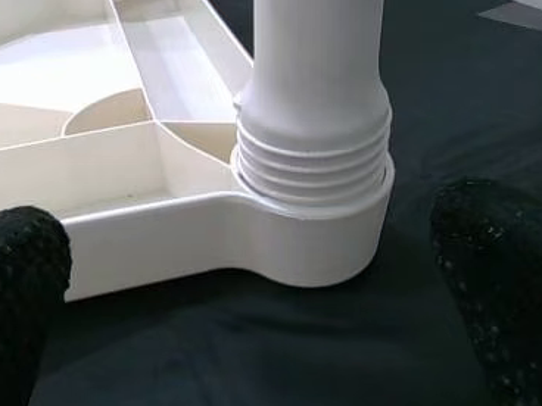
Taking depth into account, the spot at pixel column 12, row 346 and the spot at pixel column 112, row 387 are 11 centimeters apart.
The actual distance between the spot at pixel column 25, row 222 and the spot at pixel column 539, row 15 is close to 42 centimeters.
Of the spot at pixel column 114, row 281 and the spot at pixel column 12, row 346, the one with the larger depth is the spot at pixel column 114, row 281.
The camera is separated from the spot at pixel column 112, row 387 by 18 centimeters.
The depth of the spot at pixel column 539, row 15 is 42 centimeters.
